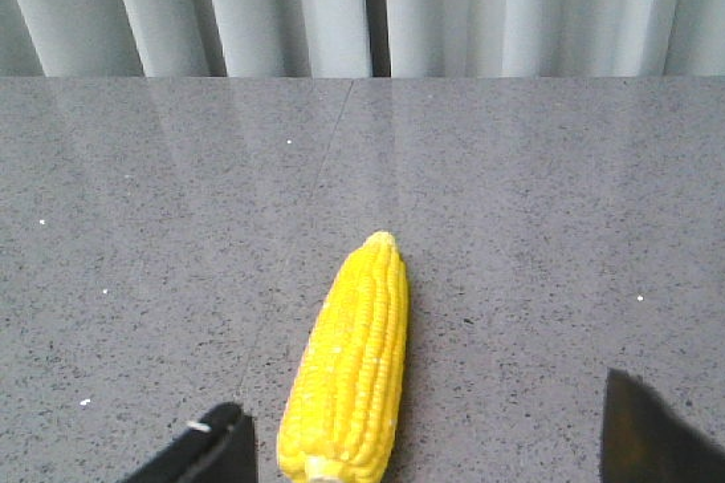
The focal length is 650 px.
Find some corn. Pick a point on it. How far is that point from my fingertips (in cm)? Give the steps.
Where the fingertips would meet: at (436, 445), depth ≈ 11.7 cm
Corn: at (339, 417), depth ≈ 27.7 cm
Ahead = object depth − fingertip depth = 27.7 − 11.7 = 16.0 cm
Right of the fingertips ≈ -3.7 cm
Down from the fingertips ≈ 3.2 cm
Total distance = √(ahead² + right² + down²) = √(16.0² + (-3.7)² + 3.2²) = 16.7 cm
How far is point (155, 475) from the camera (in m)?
0.087
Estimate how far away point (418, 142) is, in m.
0.563
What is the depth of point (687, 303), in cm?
39.5
